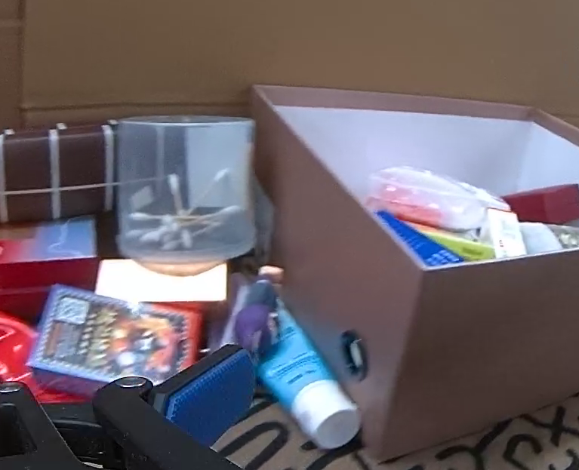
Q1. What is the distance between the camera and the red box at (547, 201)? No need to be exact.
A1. 45 cm

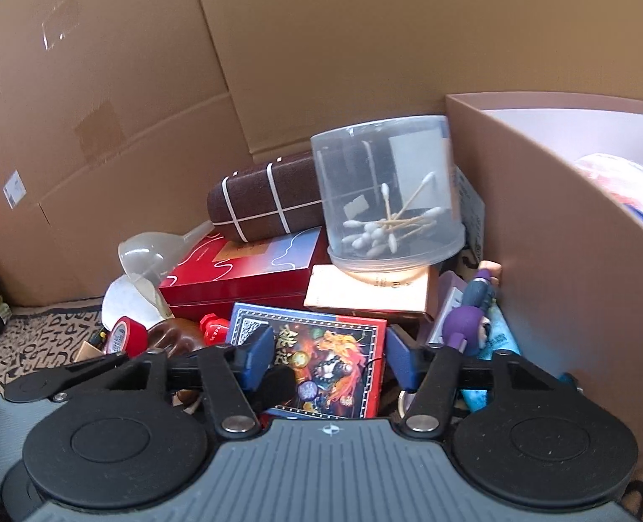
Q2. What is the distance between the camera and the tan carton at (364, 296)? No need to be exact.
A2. 18 cm

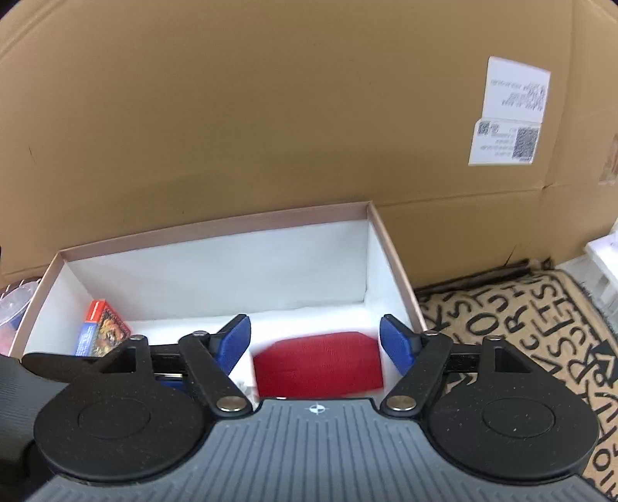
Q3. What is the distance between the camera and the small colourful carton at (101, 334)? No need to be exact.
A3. 21 cm

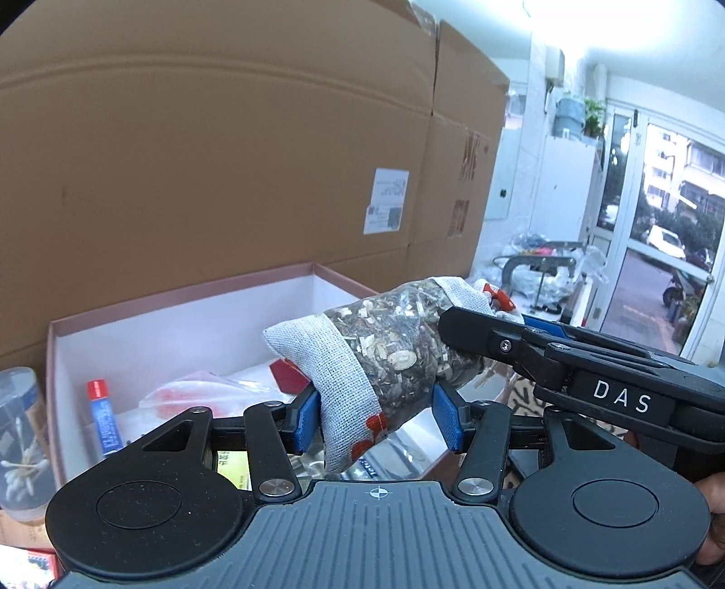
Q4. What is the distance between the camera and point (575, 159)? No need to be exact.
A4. 100 cm

